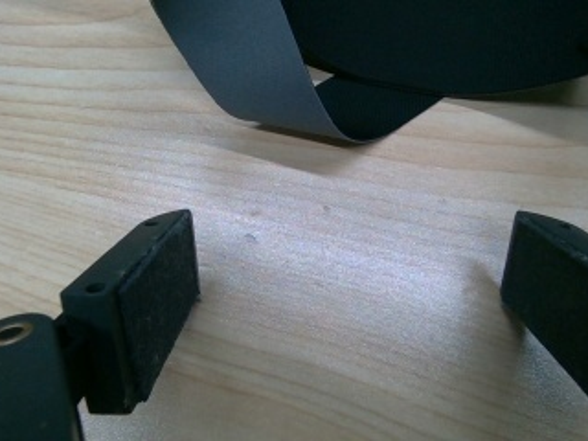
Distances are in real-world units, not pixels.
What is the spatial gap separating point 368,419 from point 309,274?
3.8 centimetres

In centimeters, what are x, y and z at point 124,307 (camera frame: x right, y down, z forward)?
(-2.6, 1.3, 6.3)

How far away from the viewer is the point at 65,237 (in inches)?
4.57

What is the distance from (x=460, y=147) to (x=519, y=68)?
3.2cm

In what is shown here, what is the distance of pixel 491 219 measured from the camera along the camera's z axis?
0.111 meters

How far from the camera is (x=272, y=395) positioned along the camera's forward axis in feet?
0.308

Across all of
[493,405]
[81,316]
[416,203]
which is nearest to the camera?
[81,316]

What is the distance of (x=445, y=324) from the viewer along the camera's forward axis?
9.9 centimetres

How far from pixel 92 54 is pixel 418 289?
13.9 cm

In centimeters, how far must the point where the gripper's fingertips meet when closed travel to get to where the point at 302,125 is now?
3.7

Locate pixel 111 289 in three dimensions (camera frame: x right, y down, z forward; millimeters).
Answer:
(-28, 10, 62)

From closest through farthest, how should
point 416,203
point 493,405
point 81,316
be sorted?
point 81,316 → point 493,405 → point 416,203

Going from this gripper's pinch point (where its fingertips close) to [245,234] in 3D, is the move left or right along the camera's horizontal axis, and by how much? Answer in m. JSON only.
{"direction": "left", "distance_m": 0.029}

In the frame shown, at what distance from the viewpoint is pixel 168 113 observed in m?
0.134

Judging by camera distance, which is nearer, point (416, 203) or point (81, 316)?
point (81, 316)

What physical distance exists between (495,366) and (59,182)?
13.2 centimetres

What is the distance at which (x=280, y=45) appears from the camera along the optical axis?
10.1 centimetres

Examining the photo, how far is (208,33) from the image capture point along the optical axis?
0.104 m

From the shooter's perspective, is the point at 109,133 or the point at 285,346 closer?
the point at 285,346

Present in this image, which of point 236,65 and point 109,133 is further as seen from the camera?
point 109,133

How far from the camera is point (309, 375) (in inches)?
3.76

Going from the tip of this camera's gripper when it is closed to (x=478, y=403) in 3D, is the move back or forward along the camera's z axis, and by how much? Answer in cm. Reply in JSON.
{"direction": "back", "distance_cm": 2.1}

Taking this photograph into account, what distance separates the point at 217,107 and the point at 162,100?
0.064 ft

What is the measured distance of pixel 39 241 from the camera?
11.6 centimetres

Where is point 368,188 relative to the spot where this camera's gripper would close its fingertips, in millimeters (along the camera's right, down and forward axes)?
(7, -16, 6)

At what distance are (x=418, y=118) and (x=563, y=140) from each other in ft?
0.151

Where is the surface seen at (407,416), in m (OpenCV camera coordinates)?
(0.026, 0.045, 0.090)
